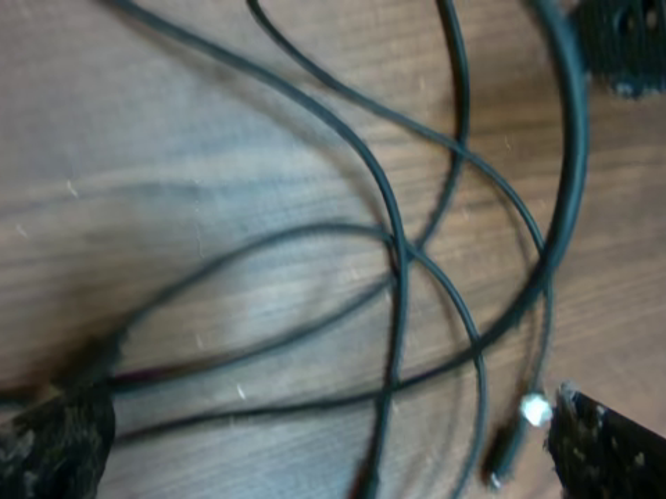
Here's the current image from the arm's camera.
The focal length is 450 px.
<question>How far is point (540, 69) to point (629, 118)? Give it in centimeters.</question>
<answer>about 5.6 cm</answer>
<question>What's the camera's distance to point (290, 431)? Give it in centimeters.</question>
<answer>about 16.3 cm</answer>
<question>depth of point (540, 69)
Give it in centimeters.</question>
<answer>about 20.1 cm</answer>
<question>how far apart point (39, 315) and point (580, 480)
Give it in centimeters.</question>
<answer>about 15.2 cm</answer>
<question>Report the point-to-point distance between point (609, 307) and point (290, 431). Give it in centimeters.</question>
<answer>about 15.7 cm</answer>
